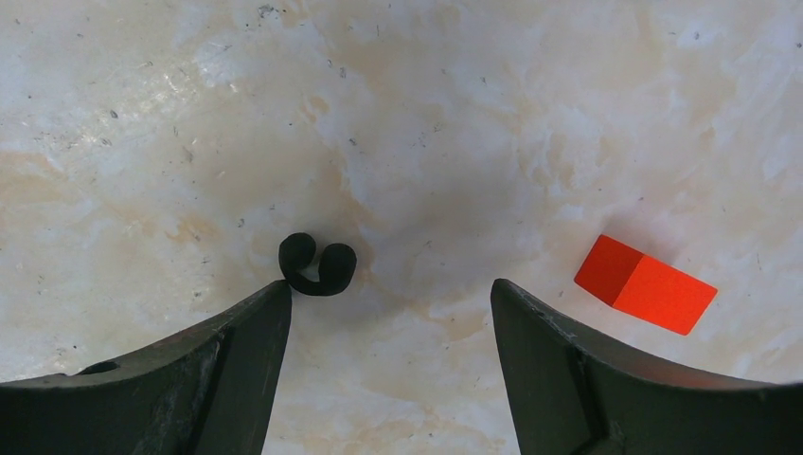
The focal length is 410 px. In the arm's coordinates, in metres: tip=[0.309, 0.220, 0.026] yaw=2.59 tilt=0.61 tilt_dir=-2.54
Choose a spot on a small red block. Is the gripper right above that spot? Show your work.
Small red block: pixel (647, 285)
Where the gripper would land: (383, 273)
Error right in the image ≈ 0.102 m
Error up in the image ≈ -0.005 m
Image right, in the arm's axes = (cos(yaw), sin(yaw)) = (cos(2.59), sin(2.59)) = (-0.852, 0.524)
Image up, in the arm's axes = (-sin(yaw), cos(yaw)) = (-0.524, -0.852)
Move = error right × image right + error up × image up = 0.102 × (-0.852, 0.524) + (-0.005) × (-0.524, -0.852) = (-0.084, 0.058) m
Goal = tip + move = (0.309, 0.220) + (-0.084, 0.058) = (0.225, 0.278) m
Distance to move = √((-0.084)² + 0.058²) = 0.102 m
Lined up (within 0.02 m)? 0.102 ≥ 0.02, so no
